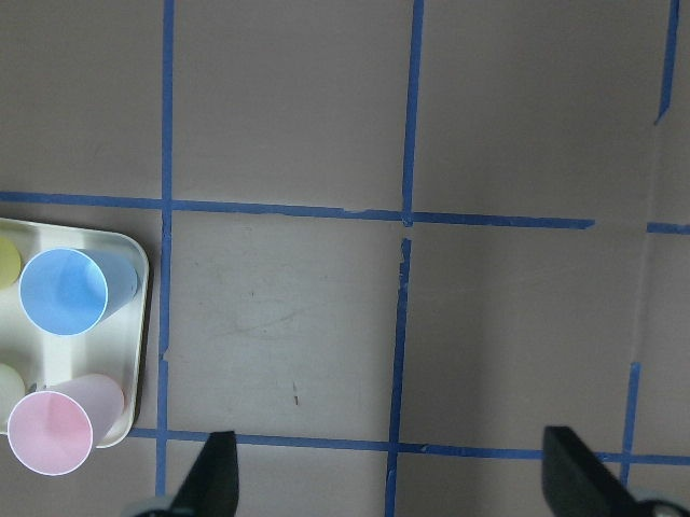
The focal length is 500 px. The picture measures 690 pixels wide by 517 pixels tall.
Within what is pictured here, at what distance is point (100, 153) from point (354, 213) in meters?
0.26

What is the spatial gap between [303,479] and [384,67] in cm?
42.7

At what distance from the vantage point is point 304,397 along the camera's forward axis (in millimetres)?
515

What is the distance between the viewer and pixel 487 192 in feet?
1.62

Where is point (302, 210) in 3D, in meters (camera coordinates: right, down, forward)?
(-0.045, -0.050, 0.497)

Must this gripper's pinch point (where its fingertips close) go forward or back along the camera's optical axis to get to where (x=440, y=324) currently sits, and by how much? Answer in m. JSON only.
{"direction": "forward", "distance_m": 0.346}

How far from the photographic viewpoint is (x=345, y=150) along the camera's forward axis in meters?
0.49

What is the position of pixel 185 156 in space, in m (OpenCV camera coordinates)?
(-0.160, -0.103, 0.494)

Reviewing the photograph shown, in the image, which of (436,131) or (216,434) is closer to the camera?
(216,434)

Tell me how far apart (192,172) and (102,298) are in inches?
6.21

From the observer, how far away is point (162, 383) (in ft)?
1.69

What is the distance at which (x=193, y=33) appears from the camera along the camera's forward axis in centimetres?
48.2

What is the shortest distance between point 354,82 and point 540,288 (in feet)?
0.90

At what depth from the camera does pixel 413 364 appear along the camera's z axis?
510 millimetres

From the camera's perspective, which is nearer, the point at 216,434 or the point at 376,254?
the point at 216,434

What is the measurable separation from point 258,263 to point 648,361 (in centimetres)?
40.9

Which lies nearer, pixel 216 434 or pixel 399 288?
pixel 216 434

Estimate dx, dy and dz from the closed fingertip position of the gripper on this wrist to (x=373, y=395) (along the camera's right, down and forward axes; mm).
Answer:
(14, 82, 354)

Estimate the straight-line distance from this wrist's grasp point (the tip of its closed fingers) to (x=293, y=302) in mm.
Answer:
352

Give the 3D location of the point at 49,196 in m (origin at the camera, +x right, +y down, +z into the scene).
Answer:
(-0.300, -0.064, 0.501)

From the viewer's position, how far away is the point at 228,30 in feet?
1.58

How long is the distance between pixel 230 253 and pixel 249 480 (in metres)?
0.24

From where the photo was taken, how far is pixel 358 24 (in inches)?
18.89

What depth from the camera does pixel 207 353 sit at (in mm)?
512

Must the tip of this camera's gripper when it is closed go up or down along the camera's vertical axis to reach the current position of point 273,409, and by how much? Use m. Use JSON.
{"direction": "down", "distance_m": 0.097}
